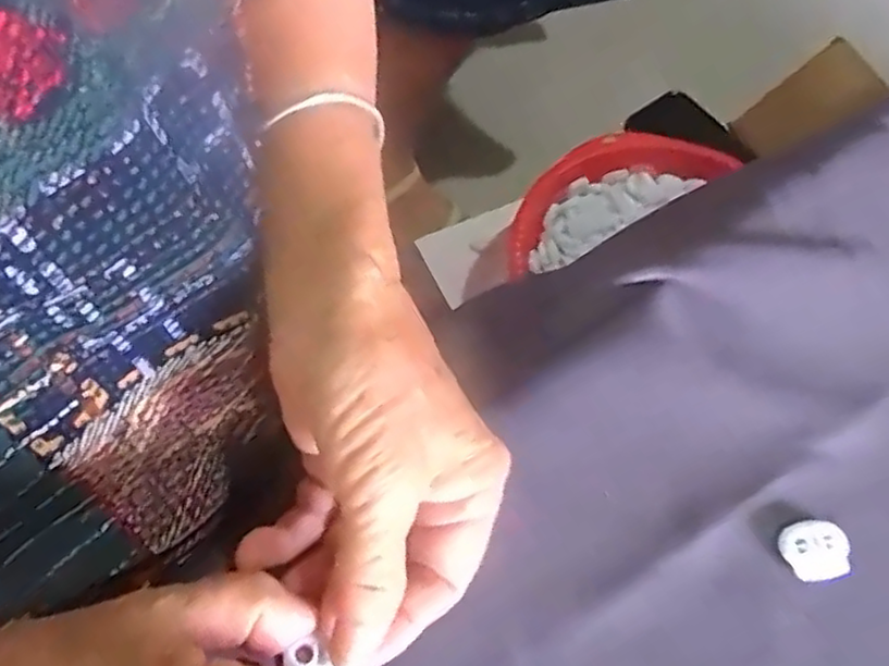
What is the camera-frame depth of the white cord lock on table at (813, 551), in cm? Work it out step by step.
Opposite edges: (777, 550), (851, 550)
Real size across the line of sight ≈ 2.6 cm
Size in the image = 851 - 777 = 74 px
Focal length ≈ 750 px
Depth = focal length × real size / size in the image = 750 × 2.6 / 74 = 26.4 cm
